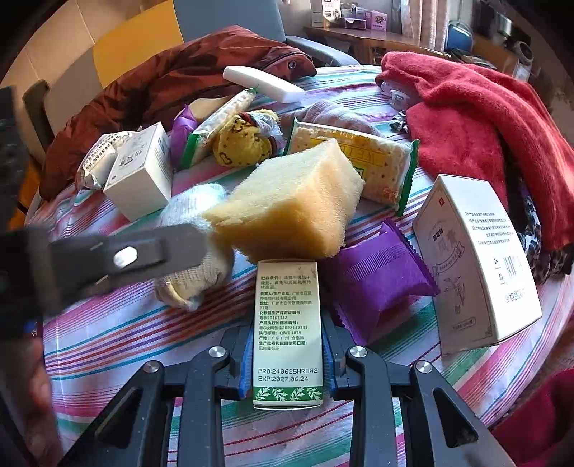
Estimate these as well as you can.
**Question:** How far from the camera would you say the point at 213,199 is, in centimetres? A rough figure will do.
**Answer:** 13

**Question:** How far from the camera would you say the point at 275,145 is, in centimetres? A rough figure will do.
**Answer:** 19

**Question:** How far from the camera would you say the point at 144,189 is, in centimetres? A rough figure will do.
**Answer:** 16

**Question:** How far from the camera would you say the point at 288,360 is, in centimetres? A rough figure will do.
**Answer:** 8

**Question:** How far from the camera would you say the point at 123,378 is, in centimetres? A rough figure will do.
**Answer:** 11

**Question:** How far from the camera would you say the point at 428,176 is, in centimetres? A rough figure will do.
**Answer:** 17

